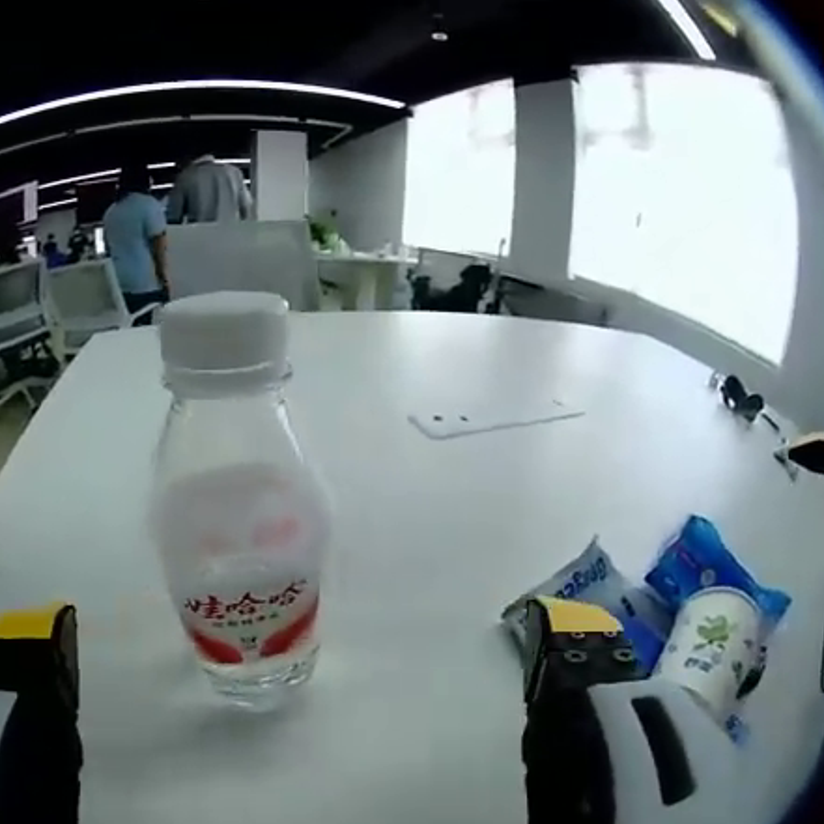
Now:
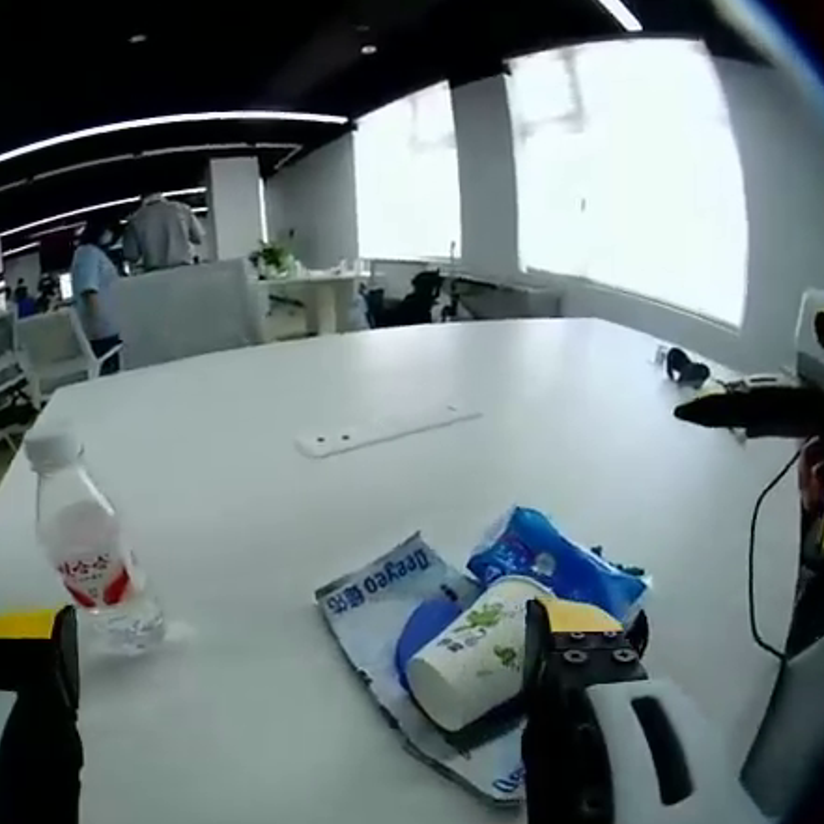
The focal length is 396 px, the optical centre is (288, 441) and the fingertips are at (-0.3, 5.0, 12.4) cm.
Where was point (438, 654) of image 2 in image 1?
[690, 675]
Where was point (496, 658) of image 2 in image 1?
[733, 673]
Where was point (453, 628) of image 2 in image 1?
[688, 646]
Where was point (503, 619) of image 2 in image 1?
[730, 633]
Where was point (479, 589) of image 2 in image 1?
[654, 603]
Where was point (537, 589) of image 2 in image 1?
[749, 603]
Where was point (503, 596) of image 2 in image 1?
[722, 610]
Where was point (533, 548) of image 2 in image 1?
[700, 562]
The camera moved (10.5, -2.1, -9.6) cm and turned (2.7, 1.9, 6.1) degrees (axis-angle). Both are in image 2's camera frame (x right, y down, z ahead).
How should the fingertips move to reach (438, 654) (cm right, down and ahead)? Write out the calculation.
In image 1: (690, 675)
Lens distortion: too large to triangulate
Depth ≈ 17.2 cm
Right of the camera ≈ 7.7 cm
Down from the camera ≈ 11.0 cm
Offset = (right, down, depth) - fingertips = (7.7, 11.0, 17.2) - (-0.3, 5.0, 12.4) = (8.0, 6.0, 4.8) cm
Between the fingers? no
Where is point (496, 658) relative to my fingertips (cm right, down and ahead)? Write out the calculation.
In image 1: (733, 673)
Lens distortion: too large to triangulate
Depth ≈ 15.9 cm
Right of the camera ≈ 10.6 cm
Down from the camera ≈ 11.0 cm
Offset = (right, down, depth) - fingertips = (10.6, 11.0, 15.9) - (-0.3, 5.0, 12.4) = (10.9, 6.0, 3.5) cm
Between the fingers? no
